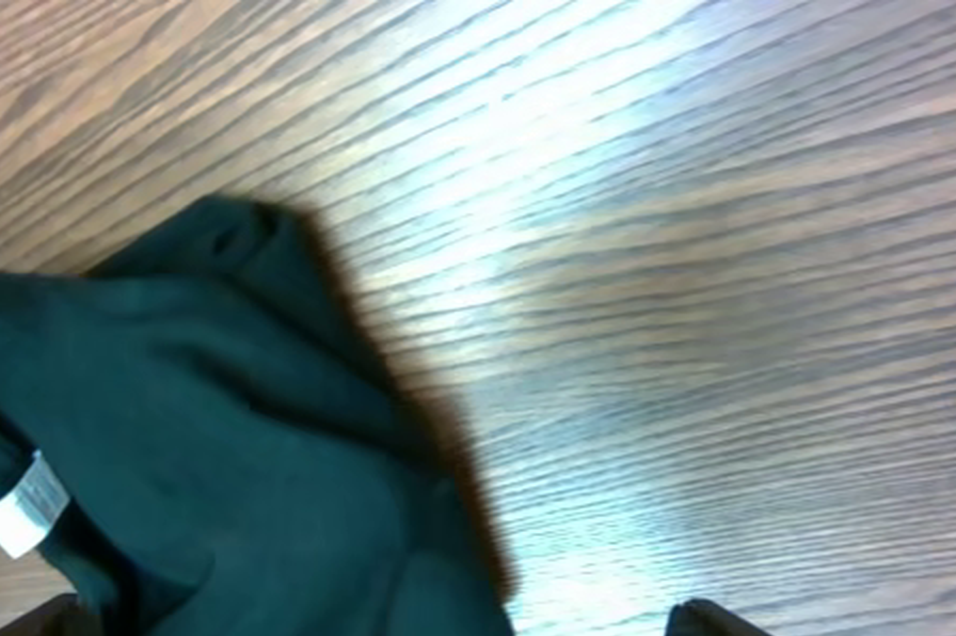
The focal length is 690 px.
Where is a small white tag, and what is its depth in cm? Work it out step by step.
Pixel: (18, 519)
Opposite edges: (12, 492), (50, 529)
Apparent span = sqrt((50 - 12)^2 + (529 - 492)^2) = 53 px
Actual span: about 2.1 cm
Depth = focal length * actual span / apparent span = 690 * 2.1 / 53 = 27.3 cm
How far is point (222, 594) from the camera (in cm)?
28.5
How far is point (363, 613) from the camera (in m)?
0.274
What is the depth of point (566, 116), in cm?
23.5
